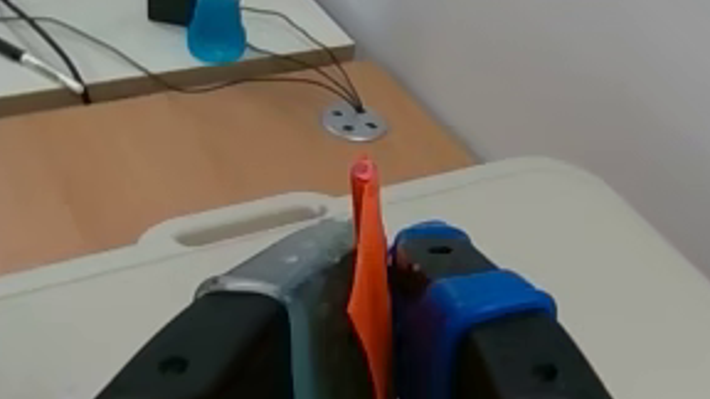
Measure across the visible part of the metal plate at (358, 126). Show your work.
Physical span ≈ 7.4 cm
Edges: (325, 114), (386, 132)
Span in the image = sqrt((386 - 325)^2 + (132 - 114)^2) = 64 px
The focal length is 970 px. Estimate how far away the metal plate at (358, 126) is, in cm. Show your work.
Depth = focal length * physical span / span in the image = 970 * 7.4 / 64 = 112.2 cm
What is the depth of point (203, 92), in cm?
109.6
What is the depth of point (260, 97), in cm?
111.1
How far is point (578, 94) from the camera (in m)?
0.94
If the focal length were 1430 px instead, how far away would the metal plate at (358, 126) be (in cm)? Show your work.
Depth = focal length * physical span / span in the image = 1430 * 7.4 / 64 = 165.3 cm
